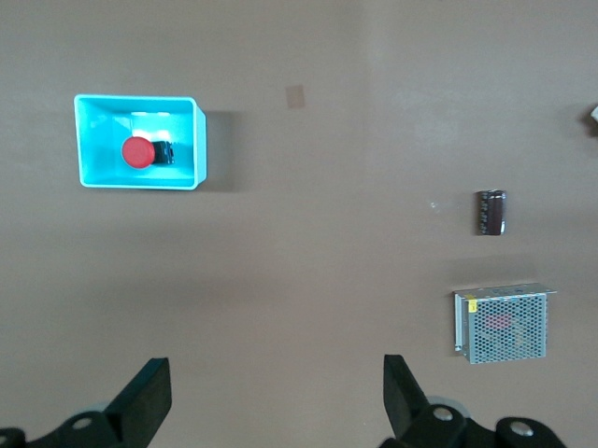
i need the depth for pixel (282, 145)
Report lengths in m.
about 0.503 m
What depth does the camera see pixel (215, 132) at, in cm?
about 50.0 cm
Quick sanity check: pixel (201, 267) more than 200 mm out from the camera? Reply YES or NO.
YES
